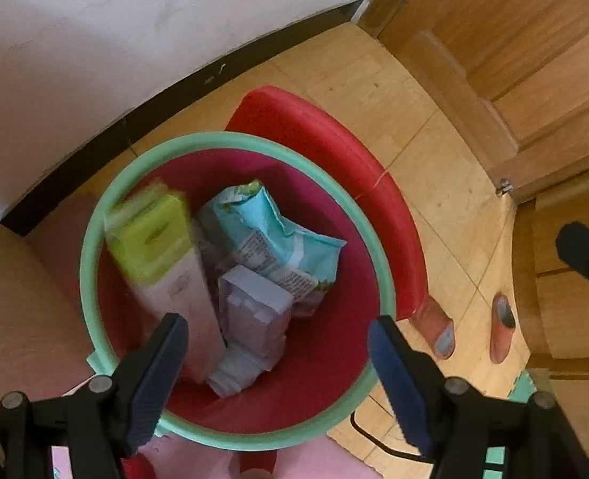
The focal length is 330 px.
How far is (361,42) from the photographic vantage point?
1.084m

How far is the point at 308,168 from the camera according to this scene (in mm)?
281

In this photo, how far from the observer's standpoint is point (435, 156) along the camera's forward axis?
1.071 metres

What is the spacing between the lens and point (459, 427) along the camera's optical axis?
0.191 ft

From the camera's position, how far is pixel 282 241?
287 millimetres

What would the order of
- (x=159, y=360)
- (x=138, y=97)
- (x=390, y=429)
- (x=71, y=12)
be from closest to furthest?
(x=159, y=360), (x=71, y=12), (x=138, y=97), (x=390, y=429)

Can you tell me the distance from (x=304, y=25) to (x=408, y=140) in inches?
20.20

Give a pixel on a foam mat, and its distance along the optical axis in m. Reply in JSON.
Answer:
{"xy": [332, 472], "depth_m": 0.699}

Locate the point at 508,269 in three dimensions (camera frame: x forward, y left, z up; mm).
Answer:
(1106, -854, -124)

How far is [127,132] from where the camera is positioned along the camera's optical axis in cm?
65.4

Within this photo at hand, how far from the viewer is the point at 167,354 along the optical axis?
0.091 meters

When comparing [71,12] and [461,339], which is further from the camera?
[461,339]

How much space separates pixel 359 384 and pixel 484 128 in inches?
46.49

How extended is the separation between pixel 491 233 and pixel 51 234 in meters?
1.393

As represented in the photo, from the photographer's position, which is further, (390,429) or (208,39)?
(390,429)

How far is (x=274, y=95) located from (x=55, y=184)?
54.0 centimetres

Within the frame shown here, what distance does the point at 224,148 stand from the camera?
25.3cm

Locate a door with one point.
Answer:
[529, 31]

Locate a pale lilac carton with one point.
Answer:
[252,313]

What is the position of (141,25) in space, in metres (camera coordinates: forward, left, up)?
(0.420, 0.253, 0.358)
